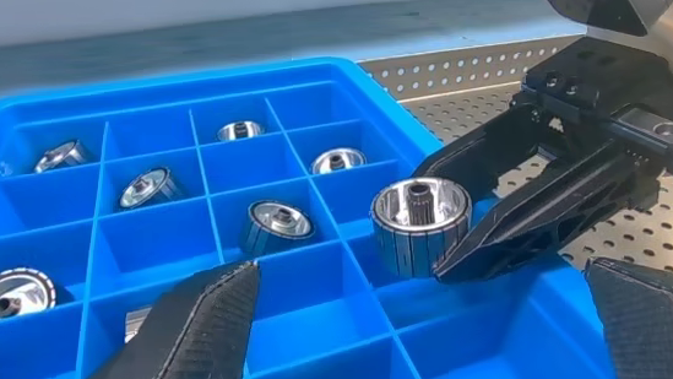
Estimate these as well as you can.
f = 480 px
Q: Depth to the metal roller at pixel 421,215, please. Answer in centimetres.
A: It's roughly 16.5 centimetres from the lens.
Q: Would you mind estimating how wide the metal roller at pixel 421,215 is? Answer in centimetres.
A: 3.2 centimetres wide.
